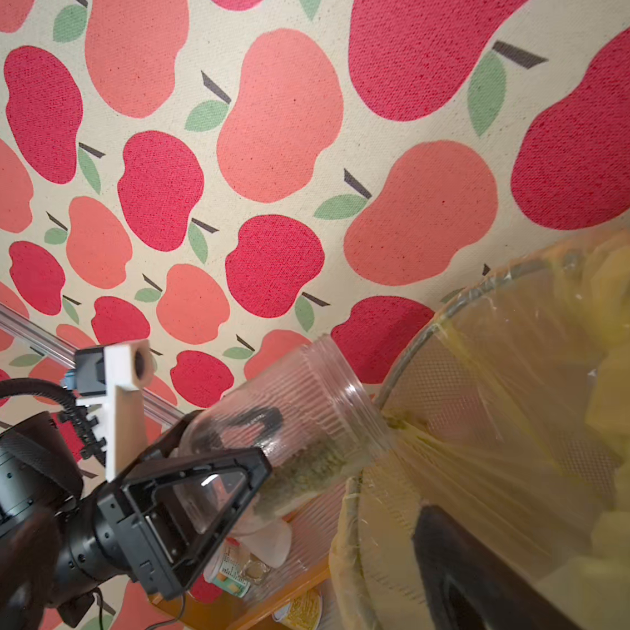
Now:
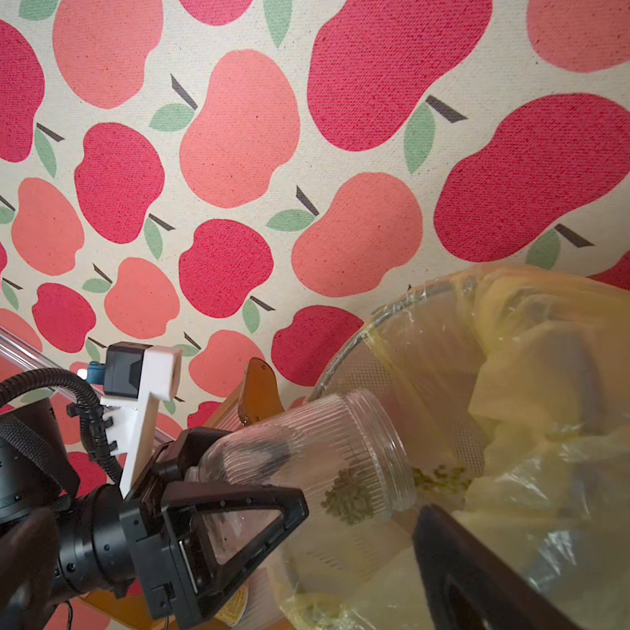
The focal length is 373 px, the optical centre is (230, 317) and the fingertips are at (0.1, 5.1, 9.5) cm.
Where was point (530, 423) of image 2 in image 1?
out of view
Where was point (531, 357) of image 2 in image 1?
out of view
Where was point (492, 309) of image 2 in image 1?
[611, 289]
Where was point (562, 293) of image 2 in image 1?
out of view
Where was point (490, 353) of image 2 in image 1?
[612, 346]
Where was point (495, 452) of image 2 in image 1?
out of view
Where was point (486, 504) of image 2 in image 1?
[627, 552]
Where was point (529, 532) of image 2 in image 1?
out of view
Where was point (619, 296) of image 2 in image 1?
out of view
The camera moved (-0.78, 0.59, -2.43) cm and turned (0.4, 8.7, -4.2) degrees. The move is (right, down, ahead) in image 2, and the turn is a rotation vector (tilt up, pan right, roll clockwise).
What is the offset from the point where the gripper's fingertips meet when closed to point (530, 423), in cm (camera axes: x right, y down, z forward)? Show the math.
In image 1: out of view, so can't triangulate
Depth by eye: about 17.1 cm
Right of the camera: about 13.7 cm
Down from the camera: about 4.6 cm
Offset = (right, down, depth) - fingertips = (13.7, 4.6, 17.1) - (0.1, 5.1, 9.5) = (13.6, -0.5, 7.6) cm
Is that point where the fingertips would close? no
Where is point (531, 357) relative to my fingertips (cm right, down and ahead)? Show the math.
In image 1: out of view, so can't triangulate
Depth by eye: about 17.9 cm
Right of the camera = (x - centre x) * depth / focal length = (531 - 230) * 17.9 / 373 = 14.4 cm
Down from the camera = (y - centre y) * depth / focal length = (357 - 317) * 17.9 / 373 = 1.9 cm
Offset = (right, down, depth) - fingertips = (14.4, 1.9, 17.9) - (0.1, 5.1, 9.5) = (14.3, -3.2, 8.4) cm
Is that point where the fingertips would close? no
